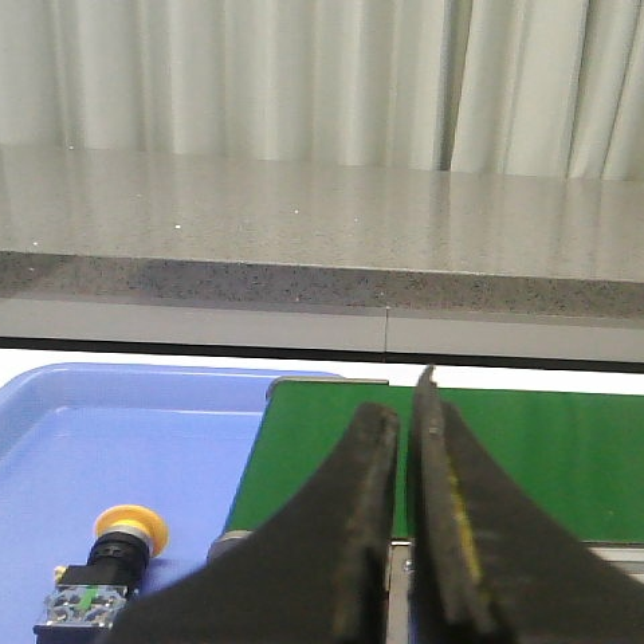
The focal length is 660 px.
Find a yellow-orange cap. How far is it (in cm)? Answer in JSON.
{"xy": [137, 517], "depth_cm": 36.2}
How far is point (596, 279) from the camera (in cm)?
61.8
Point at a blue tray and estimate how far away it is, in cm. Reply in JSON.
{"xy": [78, 439], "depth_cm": 47.8}
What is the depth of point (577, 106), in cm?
114.8
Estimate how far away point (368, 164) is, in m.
1.16
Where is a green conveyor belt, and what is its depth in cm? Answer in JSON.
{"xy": [627, 468], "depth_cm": 36.7}
